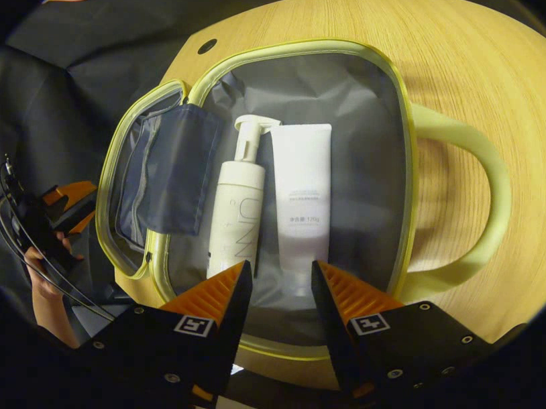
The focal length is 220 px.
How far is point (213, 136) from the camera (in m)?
0.221
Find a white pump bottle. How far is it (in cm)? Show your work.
Pixel: (236, 217)
Endpoints: (215, 193), (261, 201)
Size in pixels = √((261 - 215)² + (201 - 193)²) = 47 px
Physical size ≈ 3.8 cm
Depth = focal length · physical size / size in pixels = 220 · 3.8 / 47 = 17.8 cm
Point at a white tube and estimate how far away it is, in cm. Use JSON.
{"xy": [302, 140], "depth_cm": 17.3}
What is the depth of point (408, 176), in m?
0.106
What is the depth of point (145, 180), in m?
0.261
